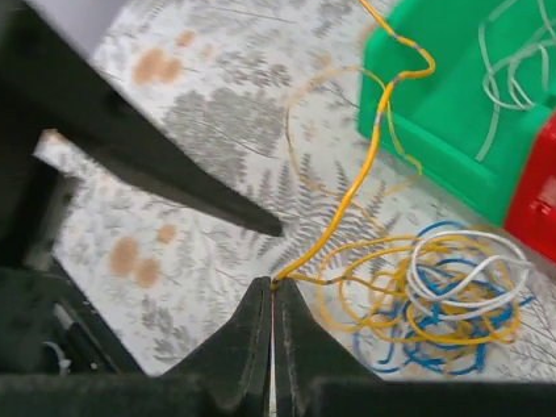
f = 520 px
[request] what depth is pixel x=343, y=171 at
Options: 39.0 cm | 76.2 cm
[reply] 39.0 cm
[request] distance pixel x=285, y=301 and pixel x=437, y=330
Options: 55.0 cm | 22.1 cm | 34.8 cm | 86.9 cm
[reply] 22.1 cm
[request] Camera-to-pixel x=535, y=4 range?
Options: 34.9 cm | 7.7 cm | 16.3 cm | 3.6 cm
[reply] 34.9 cm
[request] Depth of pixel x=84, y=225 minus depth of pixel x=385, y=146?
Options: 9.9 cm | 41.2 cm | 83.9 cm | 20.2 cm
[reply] 20.2 cm
